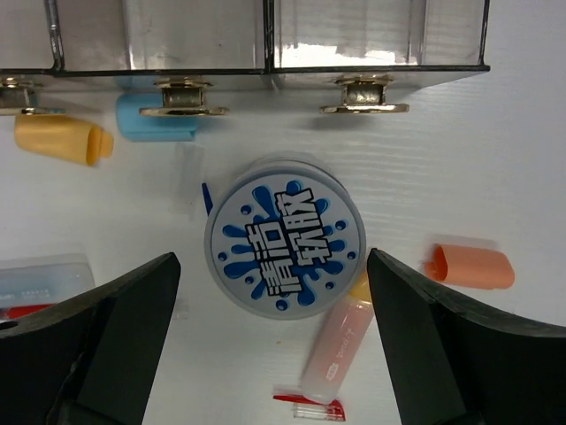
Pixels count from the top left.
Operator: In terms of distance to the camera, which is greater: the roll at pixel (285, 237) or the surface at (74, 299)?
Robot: roll at pixel (285, 237)
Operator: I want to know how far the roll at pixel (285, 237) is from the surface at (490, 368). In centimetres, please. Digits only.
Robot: 8.7
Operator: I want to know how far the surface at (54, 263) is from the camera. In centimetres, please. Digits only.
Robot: 21.5
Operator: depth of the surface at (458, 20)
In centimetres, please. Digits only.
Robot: 12.8
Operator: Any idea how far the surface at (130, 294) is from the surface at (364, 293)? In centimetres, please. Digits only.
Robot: 14.0
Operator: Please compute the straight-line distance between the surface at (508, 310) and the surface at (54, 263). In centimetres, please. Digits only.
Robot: 28.9
